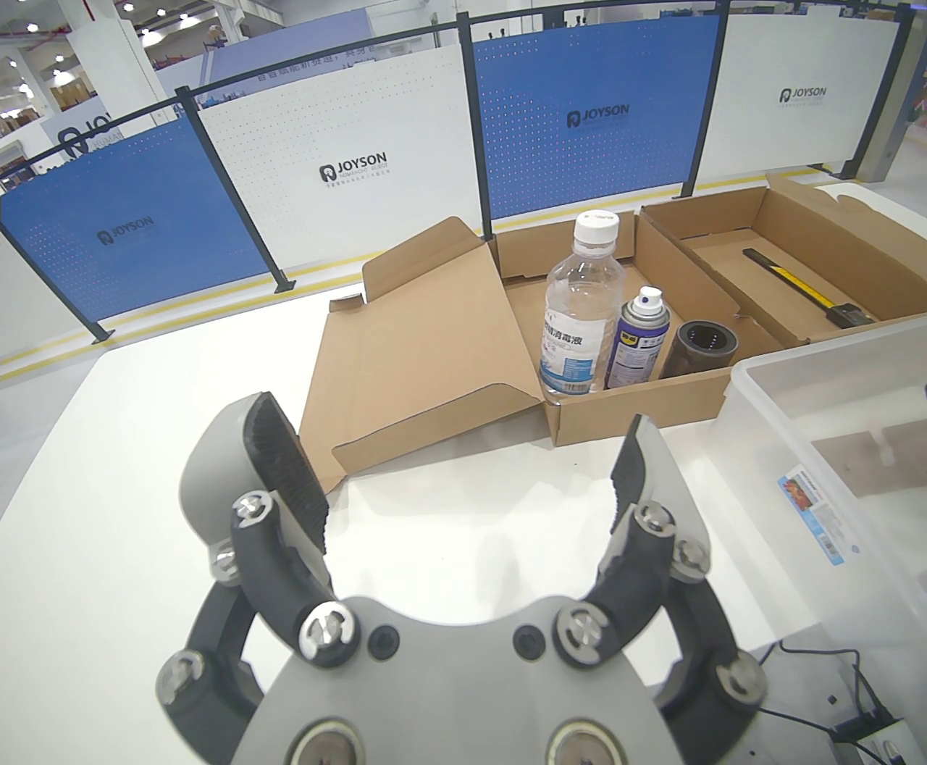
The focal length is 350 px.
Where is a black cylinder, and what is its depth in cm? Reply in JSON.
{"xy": [699, 348], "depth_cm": 29.7}
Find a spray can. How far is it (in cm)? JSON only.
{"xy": [638, 337], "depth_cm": 30.4}
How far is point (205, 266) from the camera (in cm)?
228.2
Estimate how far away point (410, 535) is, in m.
0.302
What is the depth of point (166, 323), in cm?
233.9
